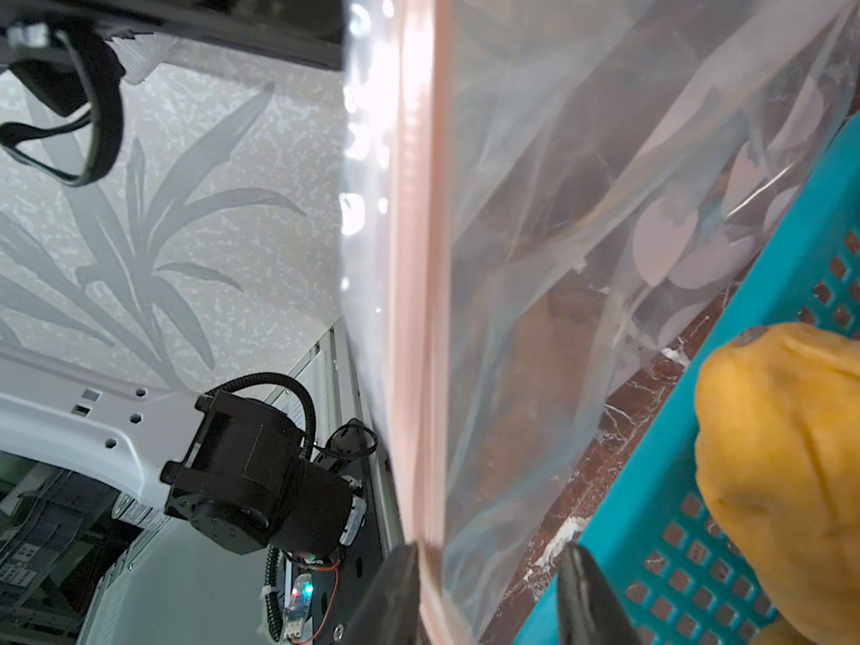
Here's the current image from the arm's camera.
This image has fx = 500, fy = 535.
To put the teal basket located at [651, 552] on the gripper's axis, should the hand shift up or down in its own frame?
Down.
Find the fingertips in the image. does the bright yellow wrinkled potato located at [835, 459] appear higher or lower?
Higher.
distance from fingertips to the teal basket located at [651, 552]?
~3.7 inches.
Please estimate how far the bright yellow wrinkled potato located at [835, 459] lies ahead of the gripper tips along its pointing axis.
~1.0 inches.
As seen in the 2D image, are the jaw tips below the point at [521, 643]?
No.
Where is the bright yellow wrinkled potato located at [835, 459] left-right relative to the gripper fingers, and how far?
3.2 inches right.
